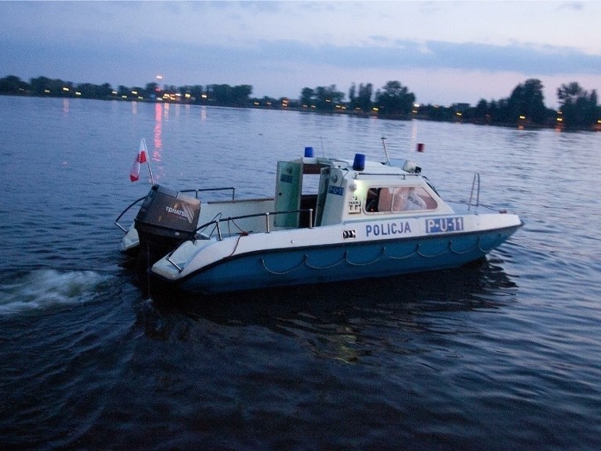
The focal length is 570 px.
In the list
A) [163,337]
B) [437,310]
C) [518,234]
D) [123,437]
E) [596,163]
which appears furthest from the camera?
[596,163]

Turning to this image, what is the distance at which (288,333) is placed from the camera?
8.44 meters

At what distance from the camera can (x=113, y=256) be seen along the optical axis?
36.9 ft

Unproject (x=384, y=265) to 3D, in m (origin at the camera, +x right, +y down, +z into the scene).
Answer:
(1.55, 0.74, 10.45)

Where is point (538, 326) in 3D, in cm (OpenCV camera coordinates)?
(391, 166, 927)

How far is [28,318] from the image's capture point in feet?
26.1

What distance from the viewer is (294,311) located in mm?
9228

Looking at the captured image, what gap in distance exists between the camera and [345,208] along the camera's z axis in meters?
9.97

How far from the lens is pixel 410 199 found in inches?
422

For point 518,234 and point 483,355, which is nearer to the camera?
point 483,355

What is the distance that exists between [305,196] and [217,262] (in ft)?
9.27

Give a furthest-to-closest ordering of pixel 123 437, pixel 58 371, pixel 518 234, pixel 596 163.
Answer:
pixel 596 163, pixel 518 234, pixel 58 371, pixel 123 437

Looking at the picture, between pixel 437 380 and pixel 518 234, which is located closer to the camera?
pixel 437 380

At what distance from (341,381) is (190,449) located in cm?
223

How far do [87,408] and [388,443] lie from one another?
3.21 meters

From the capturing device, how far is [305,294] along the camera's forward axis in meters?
9.89

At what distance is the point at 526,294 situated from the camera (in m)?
10.9

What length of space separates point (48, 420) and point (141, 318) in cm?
274

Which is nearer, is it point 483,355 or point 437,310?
point 483,355

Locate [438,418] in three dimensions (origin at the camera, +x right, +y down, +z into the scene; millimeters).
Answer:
(1571, 2189, 6443)

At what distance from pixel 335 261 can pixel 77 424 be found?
515 centimetres

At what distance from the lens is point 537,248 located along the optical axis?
1430cm

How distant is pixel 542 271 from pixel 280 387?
780cm
